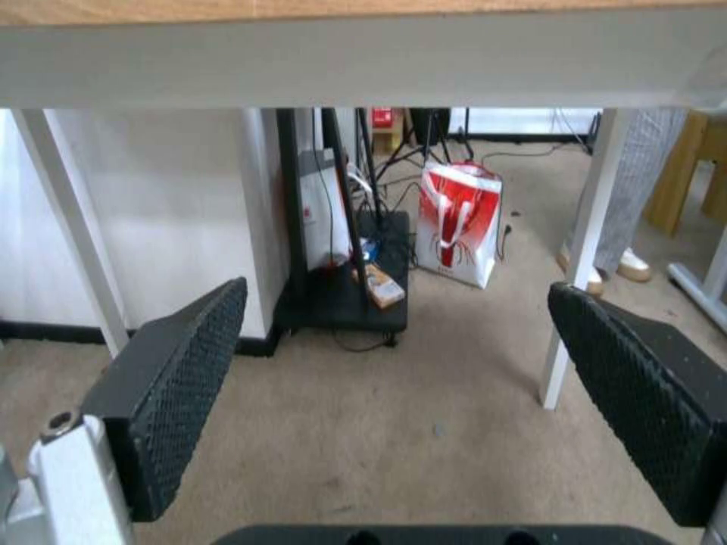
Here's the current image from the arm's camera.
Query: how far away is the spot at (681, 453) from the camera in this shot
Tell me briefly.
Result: Maybe 7.4 cm.
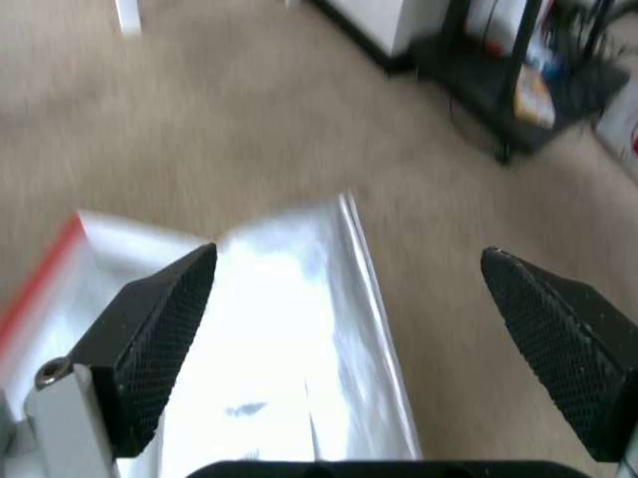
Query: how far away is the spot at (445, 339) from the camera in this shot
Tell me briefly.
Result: Maybe 52.8 cm.
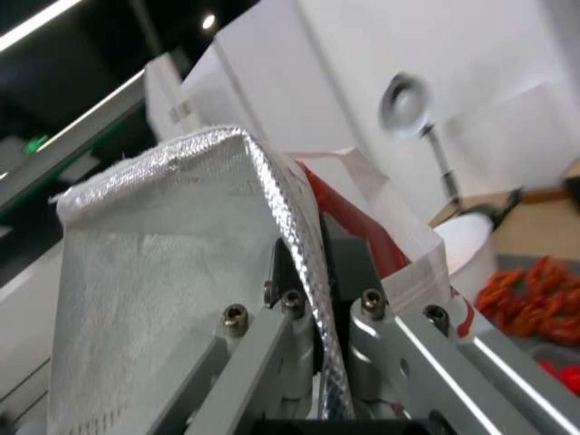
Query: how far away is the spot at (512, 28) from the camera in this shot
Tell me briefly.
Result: Maybe 69.3 cm.
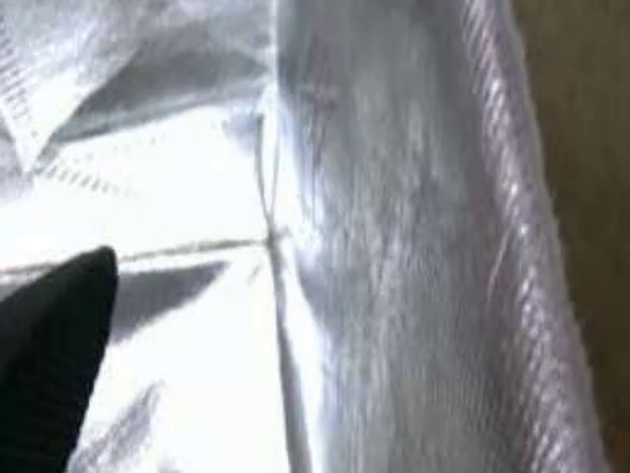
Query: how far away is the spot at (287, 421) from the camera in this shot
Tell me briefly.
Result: Maybe 35.2 cm.
